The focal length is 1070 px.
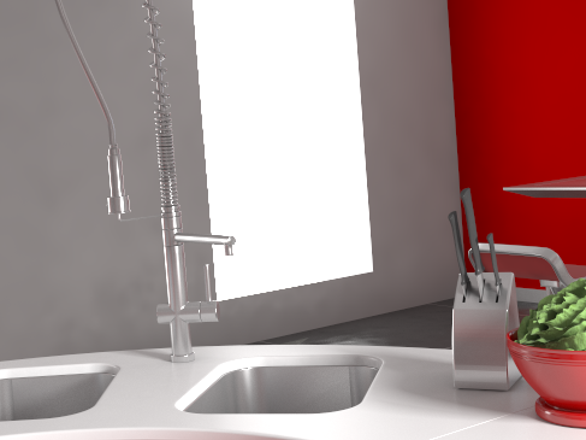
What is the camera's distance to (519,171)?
7426 millimetres

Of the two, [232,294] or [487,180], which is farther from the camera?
[487,180]

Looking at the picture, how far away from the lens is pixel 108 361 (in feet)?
7.15

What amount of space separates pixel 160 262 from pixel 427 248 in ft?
7.30

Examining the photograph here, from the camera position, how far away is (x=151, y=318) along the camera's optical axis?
20.4 ft

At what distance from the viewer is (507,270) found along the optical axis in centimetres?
388

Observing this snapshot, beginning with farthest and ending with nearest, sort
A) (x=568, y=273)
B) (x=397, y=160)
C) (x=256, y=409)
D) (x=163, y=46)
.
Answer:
(x=397, y=160), (x=163, y=46), (x=568, y=273), (x=256, y=409)

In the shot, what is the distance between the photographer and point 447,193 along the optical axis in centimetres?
777

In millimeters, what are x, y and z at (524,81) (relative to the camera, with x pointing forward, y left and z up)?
(7304, -1542, 930)

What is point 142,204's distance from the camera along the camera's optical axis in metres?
6.17

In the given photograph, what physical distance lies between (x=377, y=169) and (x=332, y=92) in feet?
2.05

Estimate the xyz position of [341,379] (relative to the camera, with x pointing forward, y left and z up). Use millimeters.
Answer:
(2100, -92, -309)

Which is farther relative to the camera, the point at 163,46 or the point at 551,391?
the point at 163,46

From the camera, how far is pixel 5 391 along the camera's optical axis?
2.17 metres

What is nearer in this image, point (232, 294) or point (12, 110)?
point (12, 110)

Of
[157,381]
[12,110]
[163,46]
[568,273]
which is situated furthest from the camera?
[163,46]

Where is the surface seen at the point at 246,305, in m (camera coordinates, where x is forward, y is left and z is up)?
(6.66, 0.29, -0.53)

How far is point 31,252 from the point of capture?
5.73 metres

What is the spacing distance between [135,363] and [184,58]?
439 cm

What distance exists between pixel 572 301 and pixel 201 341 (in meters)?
5.00

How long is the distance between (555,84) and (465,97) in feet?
2.53

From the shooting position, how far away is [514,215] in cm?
750

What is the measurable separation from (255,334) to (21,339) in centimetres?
160
